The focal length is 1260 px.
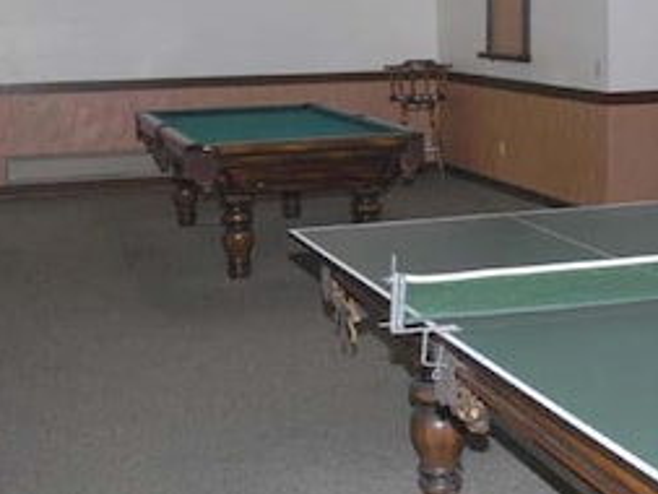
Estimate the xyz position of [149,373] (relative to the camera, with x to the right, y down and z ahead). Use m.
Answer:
(-0.76, 0.54, 5.58)

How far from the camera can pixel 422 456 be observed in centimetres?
407

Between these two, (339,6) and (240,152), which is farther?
(339,6)

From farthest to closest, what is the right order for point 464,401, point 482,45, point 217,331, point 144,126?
point 482,45, point 144,126, point 217,331, point 464,401

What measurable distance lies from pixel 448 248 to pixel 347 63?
280 inches

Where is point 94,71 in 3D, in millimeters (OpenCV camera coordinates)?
(-1901, -1442, 10440)

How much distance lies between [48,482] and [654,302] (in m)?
2.21

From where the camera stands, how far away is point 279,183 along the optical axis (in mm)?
6798

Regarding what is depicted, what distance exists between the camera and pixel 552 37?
8.97m

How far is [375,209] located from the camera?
291 inches

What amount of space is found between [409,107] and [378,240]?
6891 millimetres

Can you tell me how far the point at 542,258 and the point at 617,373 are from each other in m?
1.25

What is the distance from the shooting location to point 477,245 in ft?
13.5

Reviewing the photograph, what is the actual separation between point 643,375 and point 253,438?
2.36 metres

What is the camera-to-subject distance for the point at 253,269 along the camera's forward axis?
744 cm

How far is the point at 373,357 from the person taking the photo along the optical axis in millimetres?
5669

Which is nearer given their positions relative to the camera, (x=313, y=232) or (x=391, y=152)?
(x=313, y=232)

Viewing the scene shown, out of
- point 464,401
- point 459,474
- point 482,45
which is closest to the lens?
point 464,401

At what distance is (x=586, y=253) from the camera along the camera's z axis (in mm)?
3909

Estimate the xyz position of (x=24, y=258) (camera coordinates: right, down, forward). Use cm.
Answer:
(-187, 6, 804)

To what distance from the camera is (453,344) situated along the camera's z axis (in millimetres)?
2891

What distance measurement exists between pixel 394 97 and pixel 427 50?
63cm
